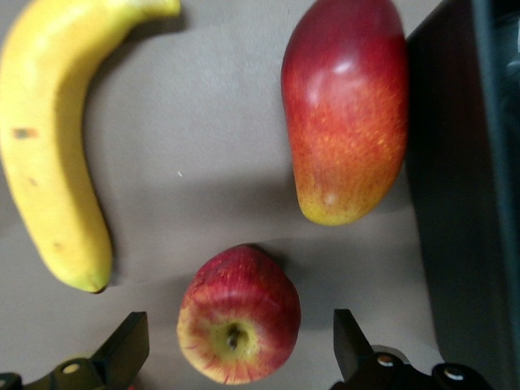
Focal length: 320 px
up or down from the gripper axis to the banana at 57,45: up
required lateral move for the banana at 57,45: left
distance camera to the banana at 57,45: 6.4 inches
